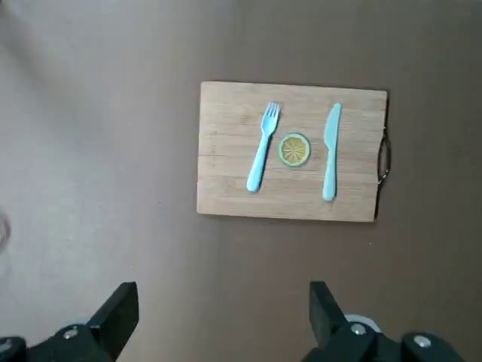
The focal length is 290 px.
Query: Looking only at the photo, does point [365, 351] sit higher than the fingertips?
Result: No.
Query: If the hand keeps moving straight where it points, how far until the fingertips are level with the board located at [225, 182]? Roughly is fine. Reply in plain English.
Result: The board located at [225, 182] is 39 cm ahead.
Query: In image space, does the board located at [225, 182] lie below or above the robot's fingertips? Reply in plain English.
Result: The board located at [225, 182] appears above the robot's fingertips in the photo.
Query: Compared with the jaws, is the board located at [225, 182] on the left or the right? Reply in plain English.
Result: Left, judging by the image.
